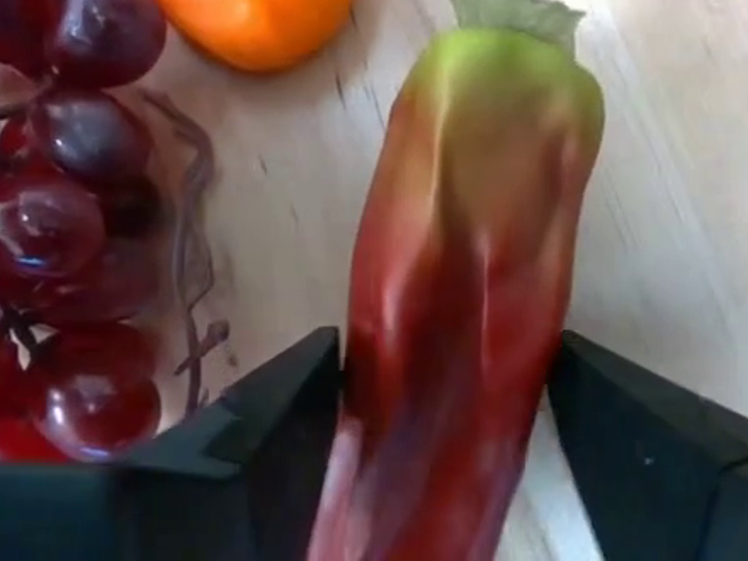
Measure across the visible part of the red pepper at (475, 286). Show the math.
Actual span ≈ 3.5 cm
Edges: (354, 262), (567, 305)
Span in pixels = √((567 − 354)² + (305 − 262)²) = 217 px
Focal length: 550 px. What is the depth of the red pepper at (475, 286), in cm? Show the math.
Distance from the camera = focal length × actual span ÷ span in pixels = 550 × 3.5 ÷ 217 = 8.9 cm
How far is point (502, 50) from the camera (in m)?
0.079
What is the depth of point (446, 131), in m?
0.080
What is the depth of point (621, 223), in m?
0.111
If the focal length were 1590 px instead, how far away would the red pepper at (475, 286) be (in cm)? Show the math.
Distance from the camera = focal length × actual span ÷ span in pixels = 1590 × 3.5 ÷ 217 = 25.6 cm
